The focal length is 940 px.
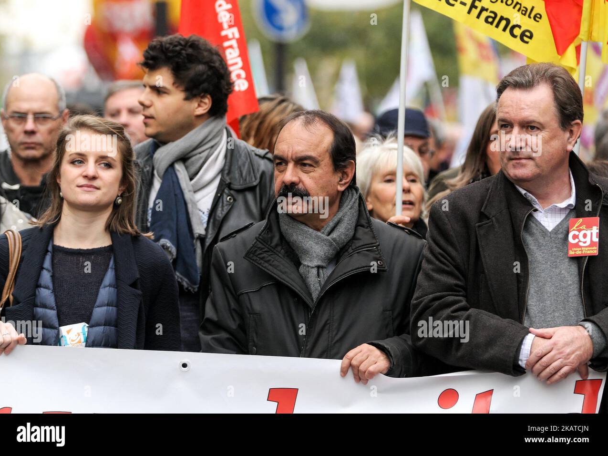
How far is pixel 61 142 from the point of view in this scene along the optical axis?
4854 mm

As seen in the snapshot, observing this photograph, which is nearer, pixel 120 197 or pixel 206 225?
pixel 120 197

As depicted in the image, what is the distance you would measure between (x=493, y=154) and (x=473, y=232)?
228cm

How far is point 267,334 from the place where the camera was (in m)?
4.31

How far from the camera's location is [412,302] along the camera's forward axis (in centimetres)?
415

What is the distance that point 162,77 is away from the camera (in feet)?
20.1

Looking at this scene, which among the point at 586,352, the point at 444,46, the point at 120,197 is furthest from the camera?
the point at 444,46

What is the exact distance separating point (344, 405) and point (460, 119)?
15340 mm

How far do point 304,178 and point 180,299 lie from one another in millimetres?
1616

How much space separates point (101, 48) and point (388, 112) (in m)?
7.13

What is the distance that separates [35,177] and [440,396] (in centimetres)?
361

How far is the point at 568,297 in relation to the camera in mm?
4033

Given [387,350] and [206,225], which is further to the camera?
[206,225]

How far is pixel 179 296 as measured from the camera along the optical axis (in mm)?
5632

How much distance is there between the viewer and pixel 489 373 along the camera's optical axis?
410 centimetres

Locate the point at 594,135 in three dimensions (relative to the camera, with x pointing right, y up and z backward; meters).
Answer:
(2.92, 0.93, -9.48)

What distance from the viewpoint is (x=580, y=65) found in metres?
5.51

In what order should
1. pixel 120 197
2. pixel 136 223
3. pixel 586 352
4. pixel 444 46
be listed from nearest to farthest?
1. pixel 586 352
2. pixel 120 197
3. pixel 136 223
4. pixel 444 46

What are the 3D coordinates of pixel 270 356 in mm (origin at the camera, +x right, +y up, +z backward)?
(-147, -566, -4156)

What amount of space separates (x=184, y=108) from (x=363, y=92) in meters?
32.5

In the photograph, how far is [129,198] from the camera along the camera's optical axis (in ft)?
16.0

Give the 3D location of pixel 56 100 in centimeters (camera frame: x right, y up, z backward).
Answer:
(-178, 91, -679)
